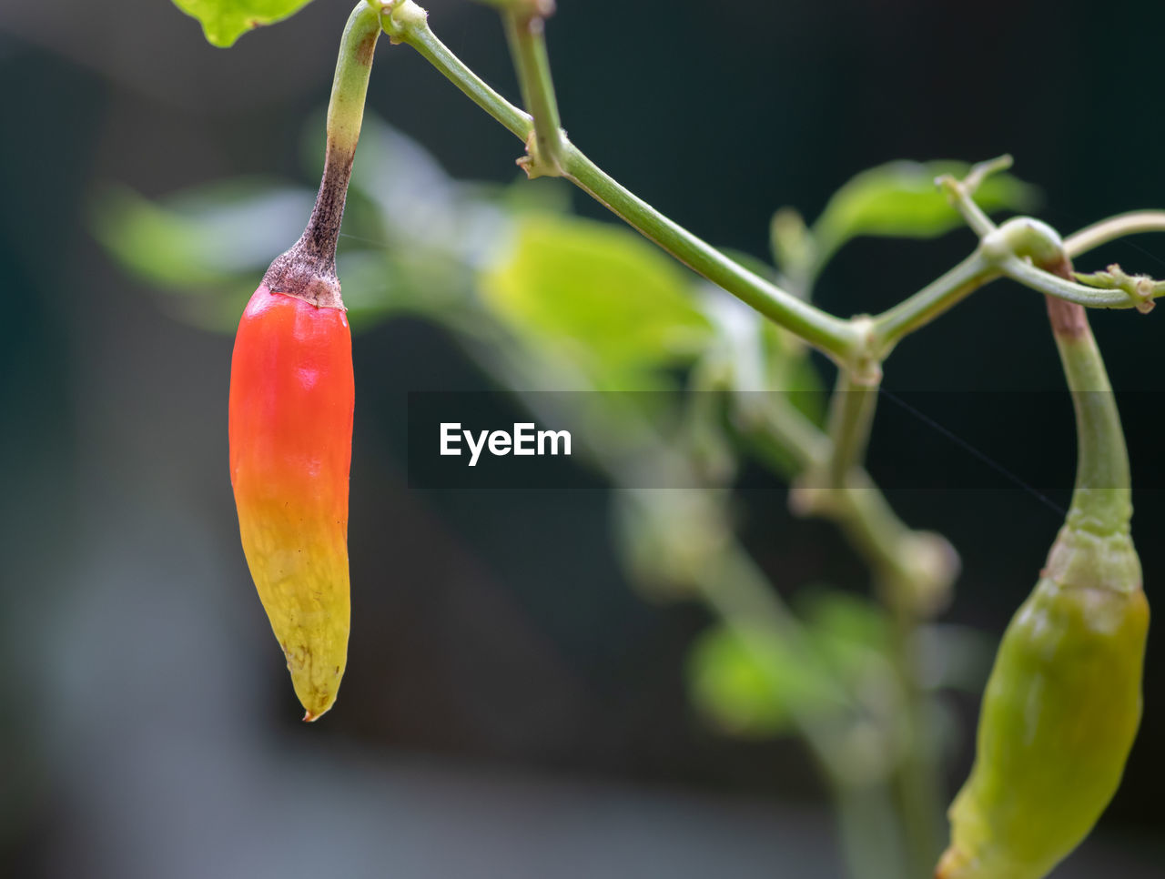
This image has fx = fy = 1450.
The estimated depth of the green stem at column 714, row 263 from the camera is 0.102 m.
The depth of the red chili pepper at column 296, row 479 is 0.102 m.
Going straight from the red chili pepper at column 296, row 479 to the pepper plant branch at column 536, row 88 covers 0.032 m.
The distance between the camera and the surface at column 1111, row 508 comes out to 0.109 m.
